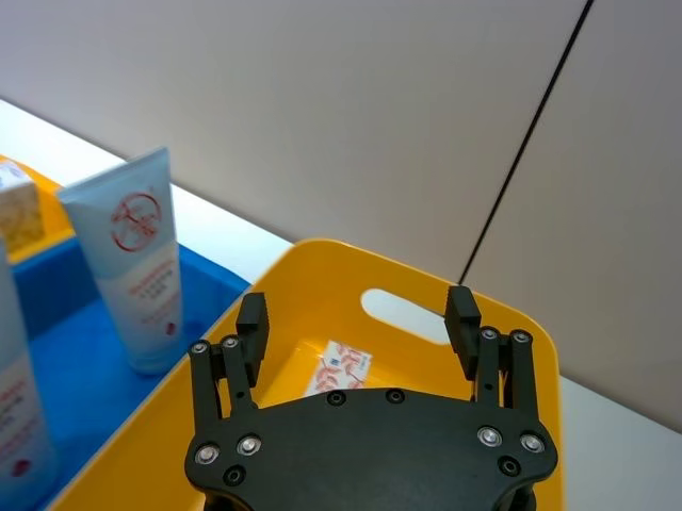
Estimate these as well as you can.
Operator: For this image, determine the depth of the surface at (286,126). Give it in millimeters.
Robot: About 439 millimeters.
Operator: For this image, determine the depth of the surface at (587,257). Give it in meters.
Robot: About 0.368 meters.
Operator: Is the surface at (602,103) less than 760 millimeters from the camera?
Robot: Yes.
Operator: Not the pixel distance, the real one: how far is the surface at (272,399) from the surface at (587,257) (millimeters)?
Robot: About 296 millimeters.
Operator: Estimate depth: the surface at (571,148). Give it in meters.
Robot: About 0.332 meters.
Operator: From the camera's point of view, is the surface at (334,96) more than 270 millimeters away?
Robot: Yes.
